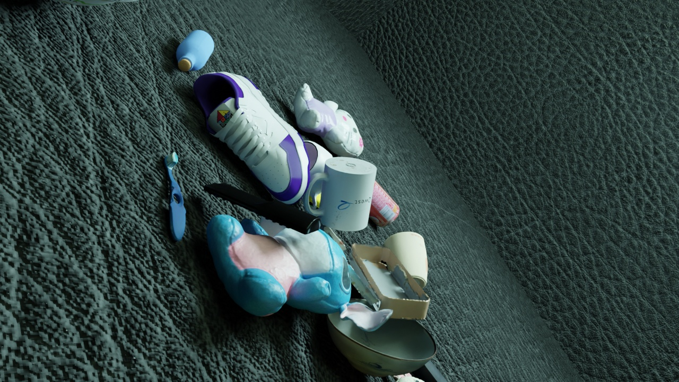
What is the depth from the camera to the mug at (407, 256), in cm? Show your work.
Edge pixels: (385, 240), (426, 285)
Real size parallel to the image plane ≈ 12.5 cm
Size in the image = √((426 - 385)² + (285 - 240)²) = 61 px
Focal length ≈ 490 px
Distance from the camera = focal length · real size / size in the image = 490 · 12.5 / 61 = 100.4 cm
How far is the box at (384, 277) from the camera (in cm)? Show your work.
Edge pixels: (358, 244), (414, 320)
Real size parallel to the image plane ≈ 14.6 cm
Size in the image = √((414 - 358)² + (320 - 244)²) = 94 px
Distance from the camera = focal length · real size / size in the image = 490 · 14.6 / 94 = 76.1 cm
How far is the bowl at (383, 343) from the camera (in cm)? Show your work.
Edge pixels: (330, 335), (436, 346)
Real size parallel to the image plane ≈ 14.2 cm
Size in the image = √((436 - 330)² + (346 - 335)²) = 107 px
Distance from the camera = focal length · real size / size in the image = 490 · 14.2 / 107 = 65.0 cm
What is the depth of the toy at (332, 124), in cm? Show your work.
Edge pixels: (294, 98), (363, 148)
Real size parallel to the image plane ≈ 20.0 cm
Size in the image = √((363 - 294)² + (148 - 98)²) = 85 px
Distance from the camera = focal length · real size / size in the image = 490 · 20.0 / 85 = 115.3 cm
